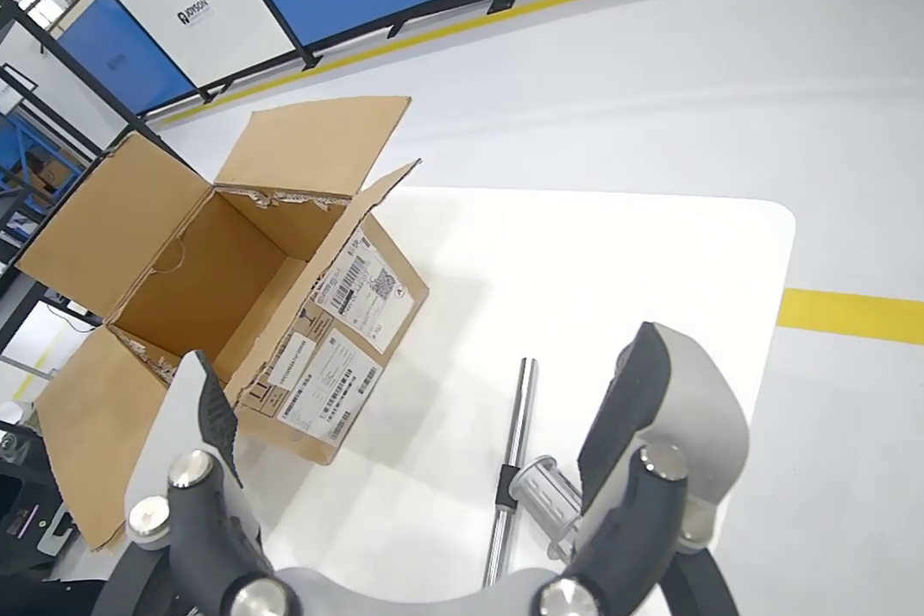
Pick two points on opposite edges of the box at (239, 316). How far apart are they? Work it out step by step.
True size ~ 39.7 cm
Edges: (79, 348), (421, 281)
Size in the image = sqrt((421 - 79)**2 + (348 - 281)**2) = 349 px
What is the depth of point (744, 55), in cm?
127.0
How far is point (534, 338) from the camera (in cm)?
41.1
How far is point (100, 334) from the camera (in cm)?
47.2
